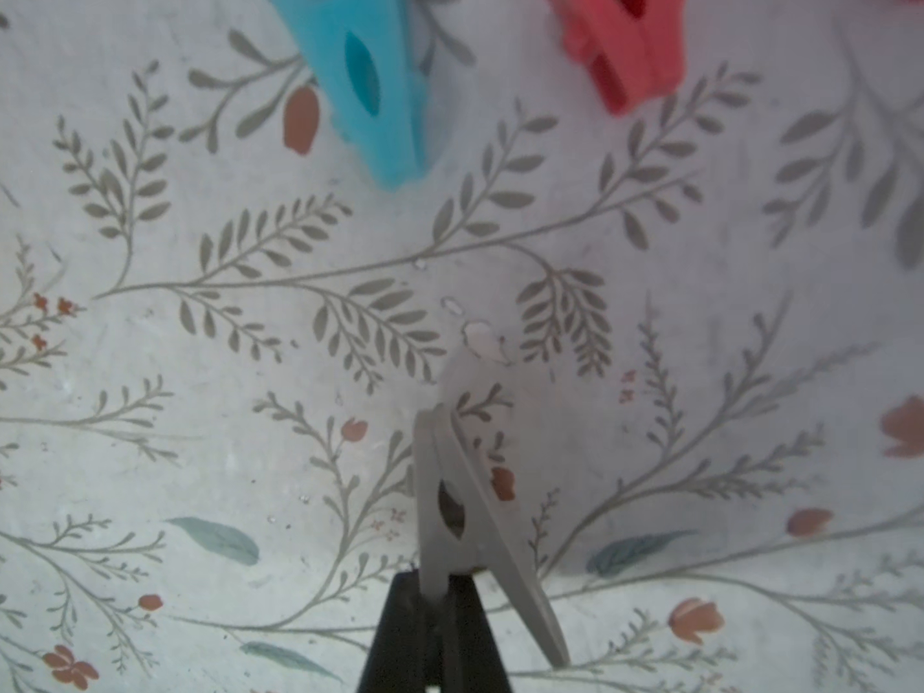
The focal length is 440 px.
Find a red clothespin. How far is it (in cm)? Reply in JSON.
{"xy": [620, 11], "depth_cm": 6.1}
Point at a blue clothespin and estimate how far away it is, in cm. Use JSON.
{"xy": [349, 19], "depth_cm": 6.7}
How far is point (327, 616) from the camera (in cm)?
11.8
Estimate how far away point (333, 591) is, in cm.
11.6
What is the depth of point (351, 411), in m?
0.099
